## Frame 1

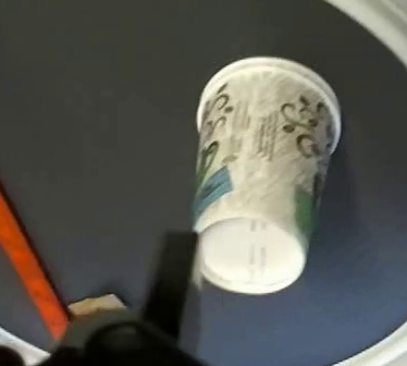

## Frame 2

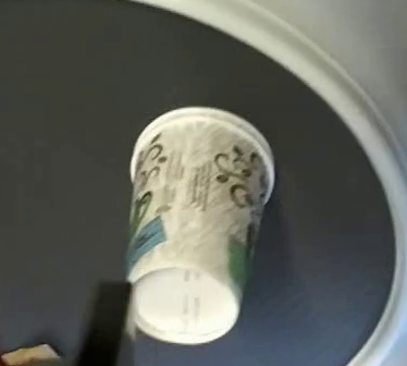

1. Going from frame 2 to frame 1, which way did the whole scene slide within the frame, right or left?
right
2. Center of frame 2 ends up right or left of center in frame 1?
right
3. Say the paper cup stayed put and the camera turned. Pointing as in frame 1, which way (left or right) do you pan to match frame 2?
right
